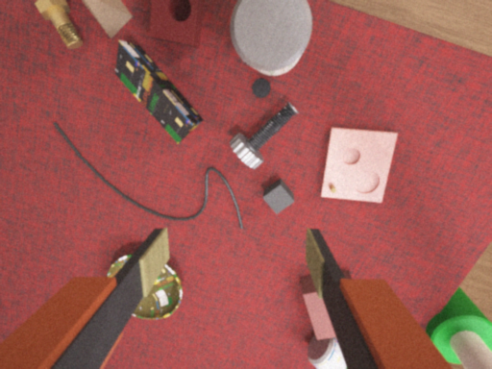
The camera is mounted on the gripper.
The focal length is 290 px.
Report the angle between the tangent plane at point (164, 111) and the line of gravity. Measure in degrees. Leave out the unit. 45
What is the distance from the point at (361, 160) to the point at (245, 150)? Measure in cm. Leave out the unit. 15.0
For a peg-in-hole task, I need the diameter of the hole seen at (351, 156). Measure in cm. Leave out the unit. 2.2
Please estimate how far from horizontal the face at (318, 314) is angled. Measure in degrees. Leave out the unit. 0
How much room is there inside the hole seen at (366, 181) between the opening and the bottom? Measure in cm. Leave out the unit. 0.4
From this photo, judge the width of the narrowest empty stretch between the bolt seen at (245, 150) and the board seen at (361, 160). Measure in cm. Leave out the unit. 4.9
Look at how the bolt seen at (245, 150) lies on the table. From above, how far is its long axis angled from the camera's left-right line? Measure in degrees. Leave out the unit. 44
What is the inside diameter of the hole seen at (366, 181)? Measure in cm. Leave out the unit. 3.3
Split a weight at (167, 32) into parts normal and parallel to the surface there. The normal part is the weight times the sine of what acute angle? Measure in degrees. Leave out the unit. 90
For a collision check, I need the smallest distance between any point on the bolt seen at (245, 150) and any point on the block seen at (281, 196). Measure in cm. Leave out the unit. 3.5
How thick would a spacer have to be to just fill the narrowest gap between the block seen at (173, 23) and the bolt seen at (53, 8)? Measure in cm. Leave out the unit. 9.1
